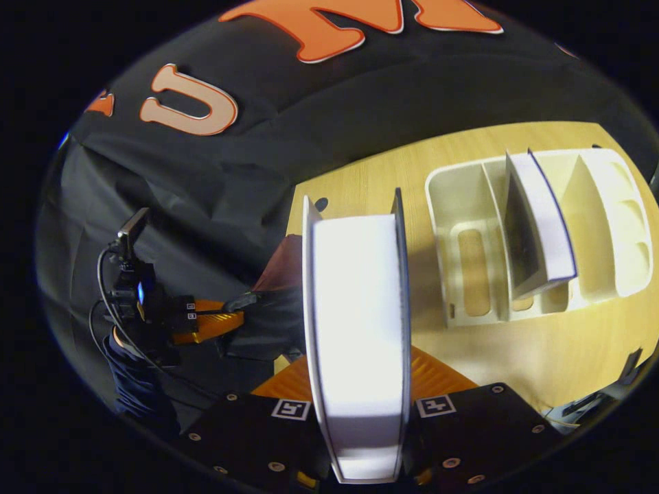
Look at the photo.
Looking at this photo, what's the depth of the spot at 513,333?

27.0 cm

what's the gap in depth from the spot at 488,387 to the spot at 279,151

50.3 cm

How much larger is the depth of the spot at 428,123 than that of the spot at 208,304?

11.9 cm

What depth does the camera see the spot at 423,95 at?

30.1 cm

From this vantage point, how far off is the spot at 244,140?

50.4 cm

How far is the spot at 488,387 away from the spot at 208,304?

34.3 cm

